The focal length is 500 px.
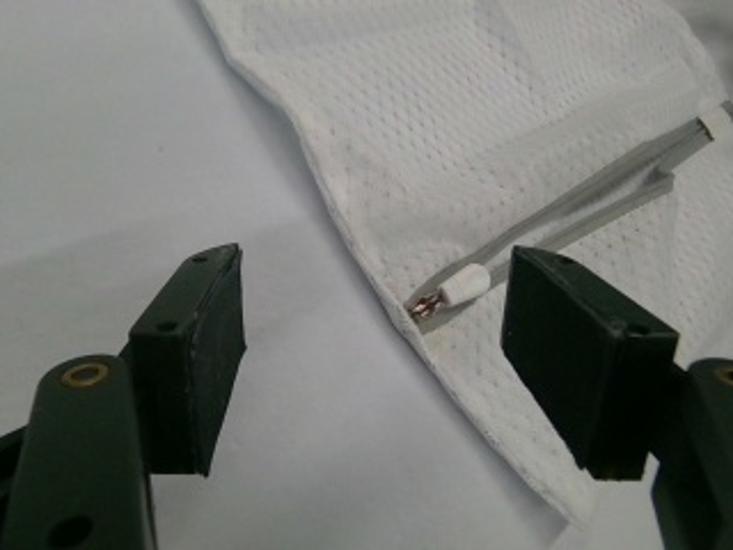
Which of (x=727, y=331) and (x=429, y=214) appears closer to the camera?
(x=429, y=214)

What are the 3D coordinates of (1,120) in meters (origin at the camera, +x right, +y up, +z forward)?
(-0.103, 0.044, 0.131)

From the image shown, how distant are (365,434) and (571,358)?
78 mm

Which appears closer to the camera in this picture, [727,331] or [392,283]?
[392,283]

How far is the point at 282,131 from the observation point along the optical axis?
17.2 centimetres

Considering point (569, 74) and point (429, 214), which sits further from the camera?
point (569, 74)

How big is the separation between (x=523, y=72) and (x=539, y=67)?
0.012 meters

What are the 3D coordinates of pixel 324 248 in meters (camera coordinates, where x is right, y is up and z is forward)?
(-0.014, 0.009, 0.164)

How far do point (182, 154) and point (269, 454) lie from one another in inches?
3.71

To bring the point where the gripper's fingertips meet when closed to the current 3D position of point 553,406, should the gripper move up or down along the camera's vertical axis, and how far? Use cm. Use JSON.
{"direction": "down", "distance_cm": 2.1}

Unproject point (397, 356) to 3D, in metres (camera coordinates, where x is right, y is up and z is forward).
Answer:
(0.010, -0.026, 0.161)

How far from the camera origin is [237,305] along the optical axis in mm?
103

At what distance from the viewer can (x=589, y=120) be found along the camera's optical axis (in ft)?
0.799

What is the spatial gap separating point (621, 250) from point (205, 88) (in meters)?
0.181

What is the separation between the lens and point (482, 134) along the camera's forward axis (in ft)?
0.704

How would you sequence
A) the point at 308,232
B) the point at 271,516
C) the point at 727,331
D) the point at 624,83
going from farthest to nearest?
the point at 624,83
the point at 727,331
the point at 308,232
the point at 271,516

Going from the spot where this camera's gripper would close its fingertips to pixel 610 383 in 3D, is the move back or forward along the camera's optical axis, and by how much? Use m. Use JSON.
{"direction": "back", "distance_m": 0.036}

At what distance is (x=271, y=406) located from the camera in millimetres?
138

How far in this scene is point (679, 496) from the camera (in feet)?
0.225

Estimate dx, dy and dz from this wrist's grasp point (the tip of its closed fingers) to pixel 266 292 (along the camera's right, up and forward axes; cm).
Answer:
(-3.1, -0.3, 3.7)

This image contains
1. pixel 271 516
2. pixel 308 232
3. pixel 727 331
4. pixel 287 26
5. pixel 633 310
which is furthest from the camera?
pixel 727 331

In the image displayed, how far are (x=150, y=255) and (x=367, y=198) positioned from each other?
7.4 cm

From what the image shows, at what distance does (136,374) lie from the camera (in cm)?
7.0

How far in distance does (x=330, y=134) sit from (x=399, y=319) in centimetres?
6.8

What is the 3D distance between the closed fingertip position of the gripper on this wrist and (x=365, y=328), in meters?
0.050

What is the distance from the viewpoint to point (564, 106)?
0.248 meters

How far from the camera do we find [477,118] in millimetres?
217
